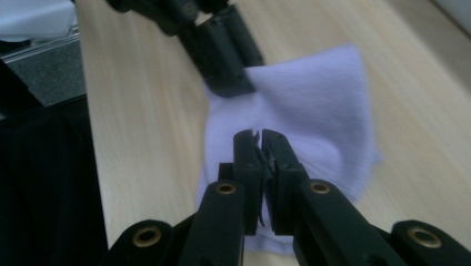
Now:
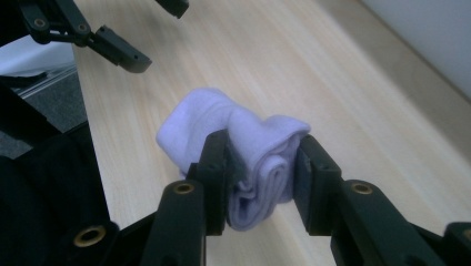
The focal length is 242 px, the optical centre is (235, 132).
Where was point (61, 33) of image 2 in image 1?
moved
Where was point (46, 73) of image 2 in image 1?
[30, 41]
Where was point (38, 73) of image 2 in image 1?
[21, 40]
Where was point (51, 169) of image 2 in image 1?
[28, 147]
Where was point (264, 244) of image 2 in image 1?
out of view
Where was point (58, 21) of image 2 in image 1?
moved
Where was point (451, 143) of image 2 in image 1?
out of view
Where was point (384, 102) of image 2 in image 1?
[463, 119]
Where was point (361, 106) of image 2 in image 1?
[435, 121]
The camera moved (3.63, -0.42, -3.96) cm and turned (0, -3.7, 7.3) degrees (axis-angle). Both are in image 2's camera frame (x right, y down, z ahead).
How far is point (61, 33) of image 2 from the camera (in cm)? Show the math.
Same point in image 1: it moved, so can't triangulate
Depth: about 15.8 cm
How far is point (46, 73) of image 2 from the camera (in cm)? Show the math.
Same point in image 1: (30, 41)
Lens distortion: small
Corrected for the turn = (30, 41) rotated by (0, 3.7, -7.3) degrees = (46, 70)
Disparity in y = 70 - 73 = -3 px, too small to triangulate
Depth: about 117.4 cm
